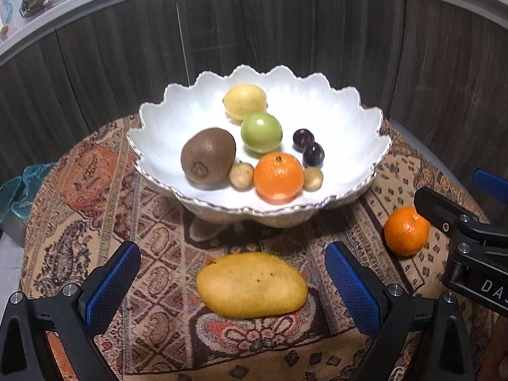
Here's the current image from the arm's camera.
**If this photo were printed across a two-page spread, which page would the scalloped white bowl near (345, 129) be on, left or right?**
right

**With depth measured from the camera, does `depth(the kiwi) > depth(the yellow mango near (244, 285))` hold?**
yes

